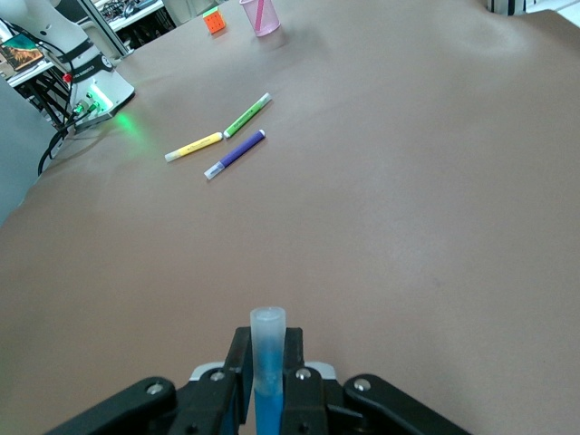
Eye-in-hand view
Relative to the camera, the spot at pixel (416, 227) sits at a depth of 39.1 cm.
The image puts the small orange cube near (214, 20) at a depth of 126.2 cm.
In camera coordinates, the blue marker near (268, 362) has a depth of 14.5 cm.
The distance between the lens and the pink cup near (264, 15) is 100.7 cm.
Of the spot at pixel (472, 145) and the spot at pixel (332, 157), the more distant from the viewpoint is the spot at pixel (332, 157).
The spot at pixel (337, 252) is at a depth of 41.1 cm.
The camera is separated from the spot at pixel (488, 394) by 26.5 cm.
